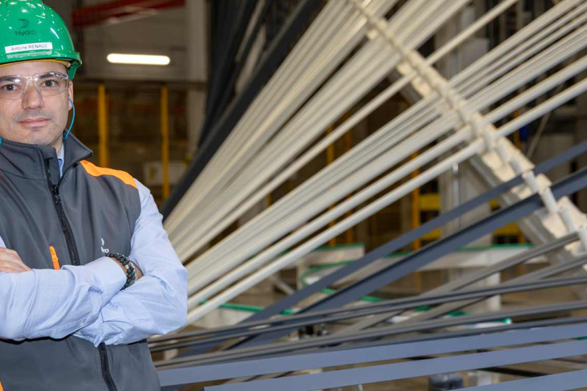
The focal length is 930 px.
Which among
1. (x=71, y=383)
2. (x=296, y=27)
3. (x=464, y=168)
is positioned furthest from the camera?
(x=464, y=168)

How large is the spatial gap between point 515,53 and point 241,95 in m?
1.40

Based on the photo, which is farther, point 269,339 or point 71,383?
point 269,339

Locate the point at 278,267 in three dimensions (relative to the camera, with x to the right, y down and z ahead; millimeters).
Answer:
(-38, 186, 2417)

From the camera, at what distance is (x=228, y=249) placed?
2665 mm

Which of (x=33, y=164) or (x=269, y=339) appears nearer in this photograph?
(x=33, y=164)

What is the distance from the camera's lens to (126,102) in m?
11.8

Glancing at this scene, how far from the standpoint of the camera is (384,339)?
2406 millimetres

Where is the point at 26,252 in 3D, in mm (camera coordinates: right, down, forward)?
(-394, 84, 1396)

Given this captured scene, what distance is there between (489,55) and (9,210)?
6.04 ft

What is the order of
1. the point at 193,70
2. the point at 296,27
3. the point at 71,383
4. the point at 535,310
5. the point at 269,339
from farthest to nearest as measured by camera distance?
the point at 193,70
the point at 296,27
the point at 269,339
the point at 535,310
the point at 71,383

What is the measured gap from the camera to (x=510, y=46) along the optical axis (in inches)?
112

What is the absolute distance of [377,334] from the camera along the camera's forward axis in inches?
83.6

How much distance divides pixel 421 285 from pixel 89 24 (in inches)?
257

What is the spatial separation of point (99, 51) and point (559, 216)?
11.0 m

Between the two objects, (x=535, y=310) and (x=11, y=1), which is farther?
(x=535, y=310)

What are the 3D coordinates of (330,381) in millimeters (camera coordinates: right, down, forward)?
(57, 287, 1442)

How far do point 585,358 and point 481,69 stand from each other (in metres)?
1.12

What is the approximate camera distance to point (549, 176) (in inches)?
465

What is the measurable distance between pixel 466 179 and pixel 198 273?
2.70 m

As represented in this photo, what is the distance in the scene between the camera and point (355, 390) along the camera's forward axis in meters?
2.96

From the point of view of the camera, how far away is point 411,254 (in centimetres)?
260

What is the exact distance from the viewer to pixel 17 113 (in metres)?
1.44
